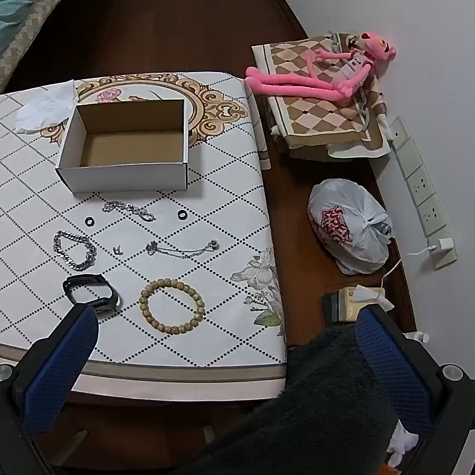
[request] If this image were shown on a transparent display and viewed from its back, is the white tissue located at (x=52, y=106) to the left or right of the jewelry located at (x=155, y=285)?
[a] right
[b] left
[reply] [a]
[request] To guard the white tissue against a sideways collision with the jewelry, on which side of the white tissue should a bumper go, left or right?
[a] left
[b] right
[reply] [b]
